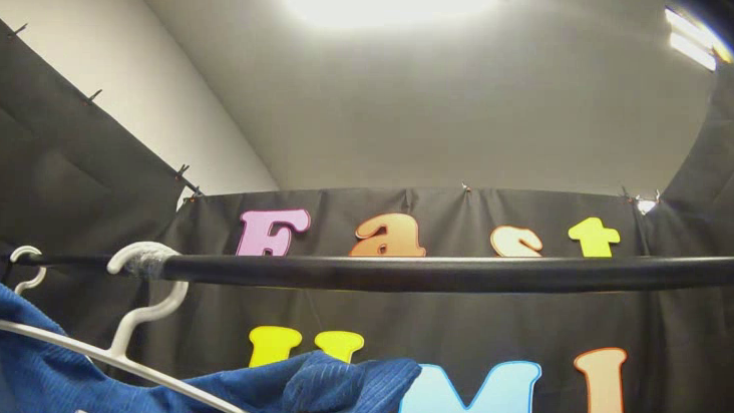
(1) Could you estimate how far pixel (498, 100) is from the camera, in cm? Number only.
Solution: 194.0
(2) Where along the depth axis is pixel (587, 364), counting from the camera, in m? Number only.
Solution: 0.533
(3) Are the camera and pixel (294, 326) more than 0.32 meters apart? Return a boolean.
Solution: True
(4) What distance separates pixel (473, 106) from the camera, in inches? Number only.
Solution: 79.8
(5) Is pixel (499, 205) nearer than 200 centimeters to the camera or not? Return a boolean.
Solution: True
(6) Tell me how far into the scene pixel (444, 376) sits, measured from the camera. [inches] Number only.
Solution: 23.1
